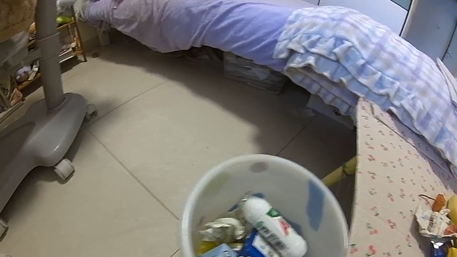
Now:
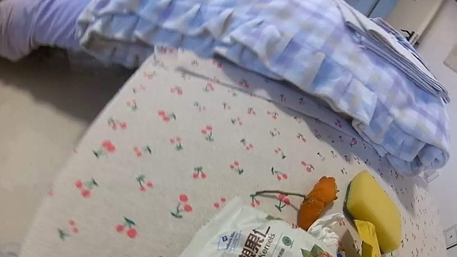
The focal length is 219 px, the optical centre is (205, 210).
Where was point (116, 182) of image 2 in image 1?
[381, 176]
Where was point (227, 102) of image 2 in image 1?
[400, 145]
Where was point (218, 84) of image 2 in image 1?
[393, 131]
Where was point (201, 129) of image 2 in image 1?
[397, 159]
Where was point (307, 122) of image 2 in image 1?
[429, 162]
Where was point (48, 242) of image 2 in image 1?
[366, 195]
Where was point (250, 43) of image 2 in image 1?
[410, 111]
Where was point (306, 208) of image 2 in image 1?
[436, 205]
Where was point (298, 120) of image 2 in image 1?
[426, 160]
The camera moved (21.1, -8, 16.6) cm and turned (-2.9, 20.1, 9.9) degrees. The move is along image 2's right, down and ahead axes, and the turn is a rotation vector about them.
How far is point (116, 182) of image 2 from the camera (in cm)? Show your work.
Match in image 1: (381, 176)
Lens distortion: too large to triangulate
Depth by eye ~ 14.3 cm
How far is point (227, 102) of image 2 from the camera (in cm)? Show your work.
Match in image 1: (400, 145)
Lens distortion: too large to triangulate
Depth by eye ~ 21.8 cm
